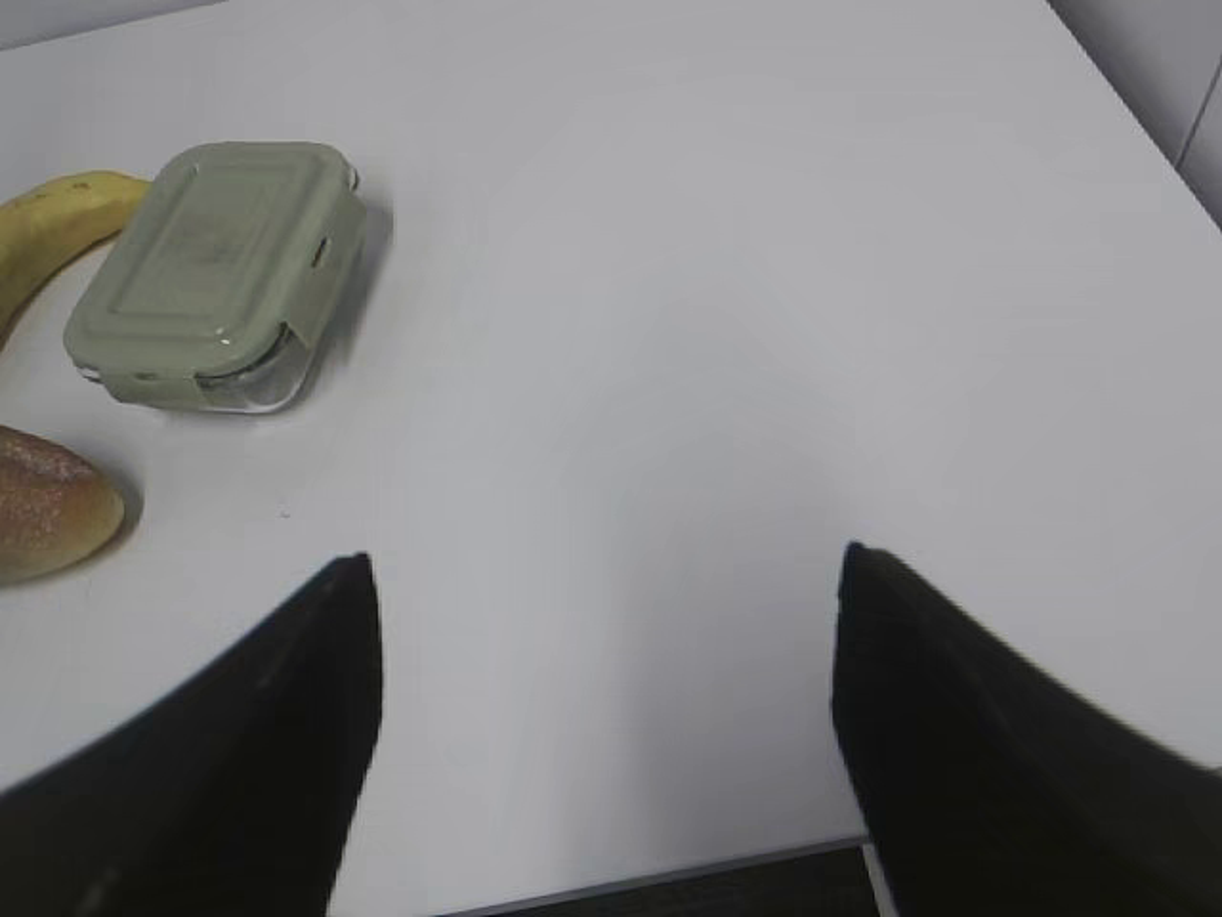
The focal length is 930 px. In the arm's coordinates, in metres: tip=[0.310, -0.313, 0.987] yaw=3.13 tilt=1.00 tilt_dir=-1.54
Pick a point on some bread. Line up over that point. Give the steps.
Bread: pixel (62, 511)
Going straight down, the gripper lands at: (636, 872)
Error right in the picture ≈ -0.223 m
Error up in the picture ≈ 0.132 m
Picture right, in the arm's axes = (cos(yaw), sin(yaw)) = (cos(3.13), sin(3.13)) = (-1.000, 0.012)
Picture up, in the arm's axes = (-sin(yaw), cos(yaw)) = (-0.012, -1.000)
Move = error right × picture right + error up × picture up = -0.223 × (-1.000, 0.012) + 0.132 × (-0.012, -1.000) = (0.221, -0.135) m
Goal = tip + move = (0.310, -0.313) + (0.221, -0.135) = (0.531, -0.448) m
Distance to move = √(0.221² + (-0.135)²) = 0.259 m
Lined up before moving (within 0.02 m)? 0.259 ≥ 0.02, so no
